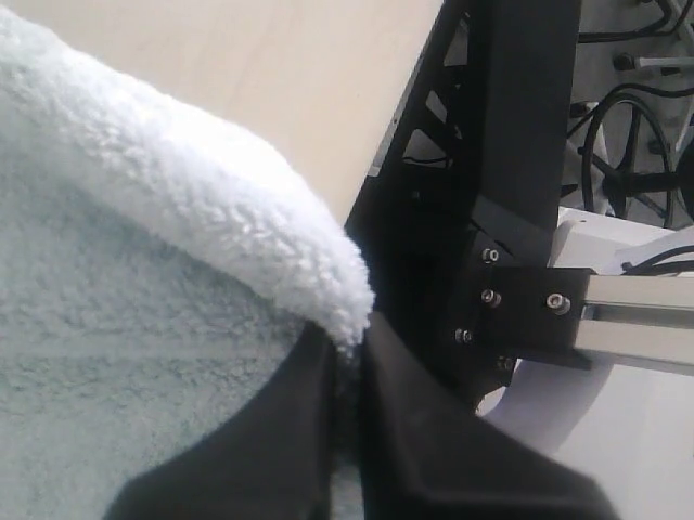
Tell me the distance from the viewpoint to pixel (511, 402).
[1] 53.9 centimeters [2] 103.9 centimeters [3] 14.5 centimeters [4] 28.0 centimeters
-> [4]
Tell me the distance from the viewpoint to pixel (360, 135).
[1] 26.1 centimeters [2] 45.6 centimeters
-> [1]
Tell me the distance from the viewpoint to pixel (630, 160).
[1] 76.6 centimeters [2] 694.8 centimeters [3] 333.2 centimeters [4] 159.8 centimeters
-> [4]
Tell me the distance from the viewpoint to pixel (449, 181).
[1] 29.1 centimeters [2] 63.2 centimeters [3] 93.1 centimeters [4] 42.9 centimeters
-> [4]
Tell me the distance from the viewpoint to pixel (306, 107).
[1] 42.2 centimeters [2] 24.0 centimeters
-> [2]
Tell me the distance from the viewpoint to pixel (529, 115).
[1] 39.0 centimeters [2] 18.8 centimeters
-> [1]
